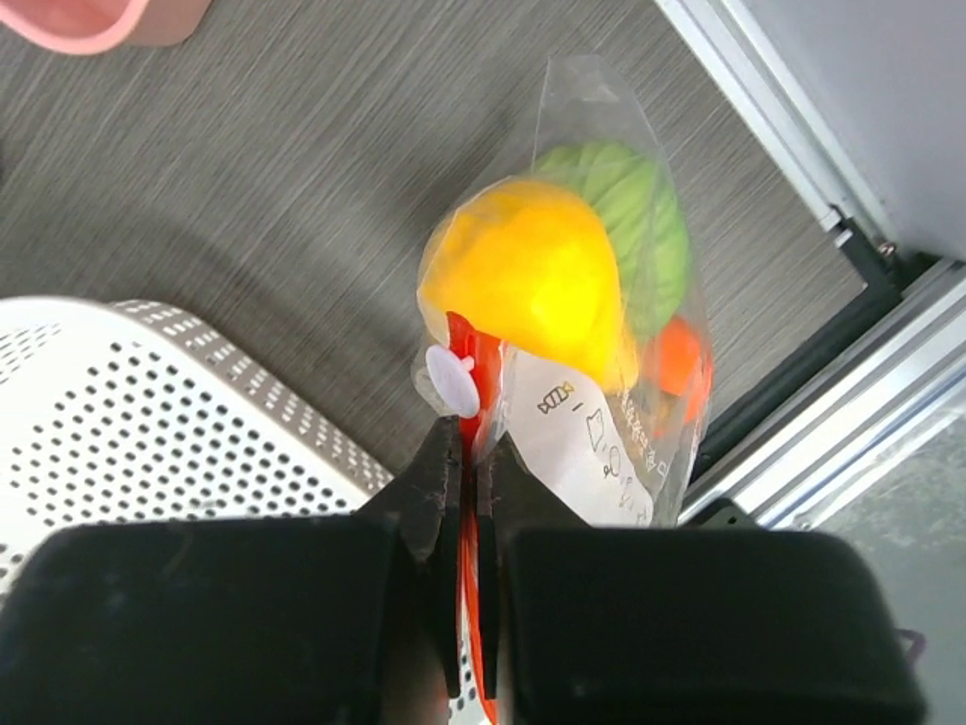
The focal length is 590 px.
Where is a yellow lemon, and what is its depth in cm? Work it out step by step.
Position in the image: (521, 263)
Edges: (430, 241), (621, 300)
Size in the image = sqrt((621 - 430)^2 + (300 - 241)^2) = 200 px
Actual size: about 7.1 cm
Distance from the camera = focal length * actual size / size in the image = 590 * 7.1 / 200 = 20.9 cm
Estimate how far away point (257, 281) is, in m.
0.330
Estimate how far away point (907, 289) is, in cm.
40.0
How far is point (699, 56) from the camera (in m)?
0.308
